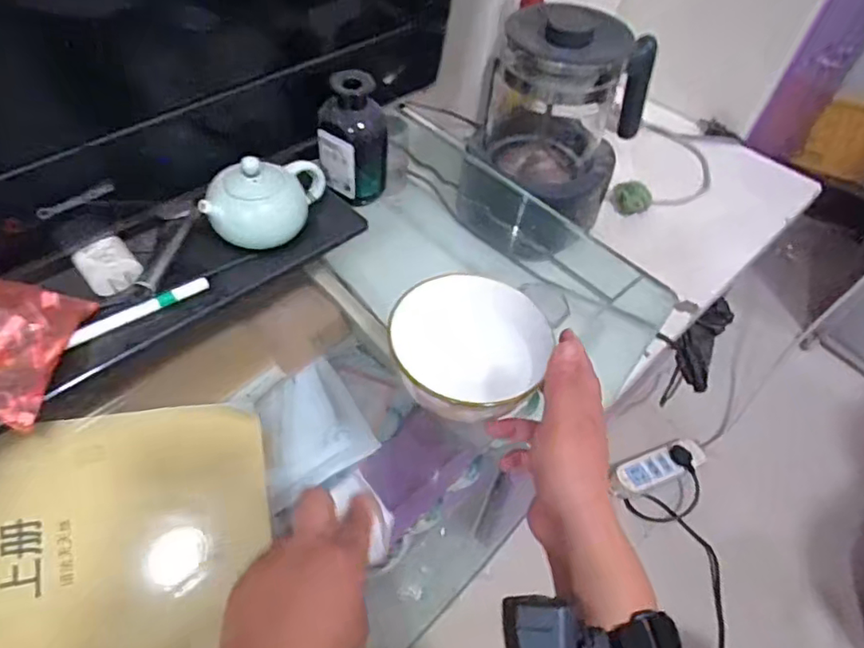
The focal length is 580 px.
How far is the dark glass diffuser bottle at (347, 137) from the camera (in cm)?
53.6
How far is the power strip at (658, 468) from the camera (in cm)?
97.0
